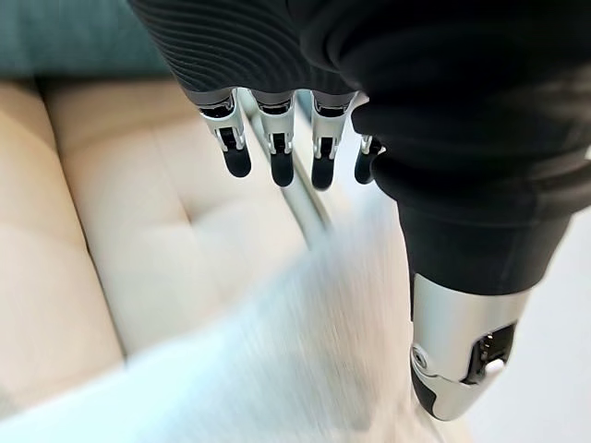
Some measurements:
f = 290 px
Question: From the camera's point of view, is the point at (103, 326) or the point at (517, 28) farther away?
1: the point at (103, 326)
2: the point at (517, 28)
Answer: 1

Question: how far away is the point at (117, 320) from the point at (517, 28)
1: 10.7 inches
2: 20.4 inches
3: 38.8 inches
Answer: 2

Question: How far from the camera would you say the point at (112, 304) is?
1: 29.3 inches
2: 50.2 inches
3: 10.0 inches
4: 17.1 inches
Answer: 4

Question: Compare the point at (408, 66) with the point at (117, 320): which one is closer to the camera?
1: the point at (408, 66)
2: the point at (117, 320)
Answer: 1

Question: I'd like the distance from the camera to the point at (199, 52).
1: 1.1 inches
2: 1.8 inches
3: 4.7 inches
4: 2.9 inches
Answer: 4

